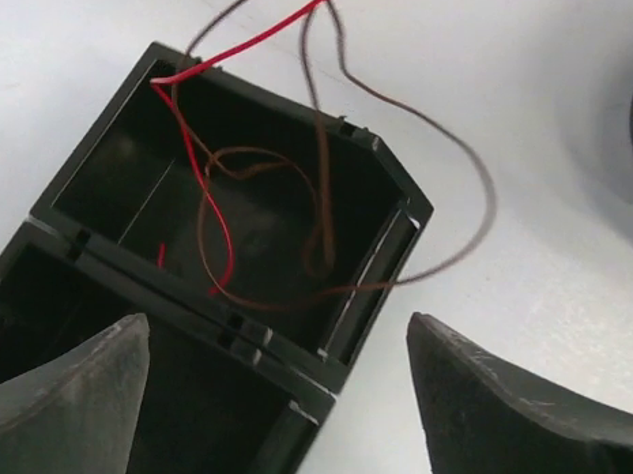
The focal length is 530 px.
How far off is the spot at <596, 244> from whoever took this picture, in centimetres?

Around 33.3 cm.

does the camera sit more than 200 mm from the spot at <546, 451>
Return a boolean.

false

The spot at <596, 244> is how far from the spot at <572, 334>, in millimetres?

Approximately 60 mm.

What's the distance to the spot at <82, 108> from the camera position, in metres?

Depth: 0.378 m.

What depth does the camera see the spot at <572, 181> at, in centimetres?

34.8 cm or so.

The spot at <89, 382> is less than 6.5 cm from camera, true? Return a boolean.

false

